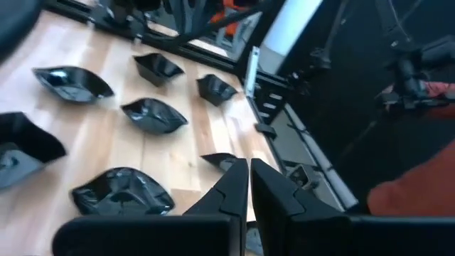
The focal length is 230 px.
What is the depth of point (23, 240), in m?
0.216
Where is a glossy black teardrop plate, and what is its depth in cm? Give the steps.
Location: (152, 114)
Opposite edges: (129, 104), (177, 128)
Size in pixels = √((177 − 129)² + (128 − 104)²) = 54 px
Physical size ≈ 9.1 cm
Distance from the camera = focal length × physical size / size in pixels = 230 × 9.1 / 54 = 38.8 cm
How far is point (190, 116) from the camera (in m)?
0.477
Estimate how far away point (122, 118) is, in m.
0.388
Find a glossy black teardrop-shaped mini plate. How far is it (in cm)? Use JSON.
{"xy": [122, 193], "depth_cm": 27.1}
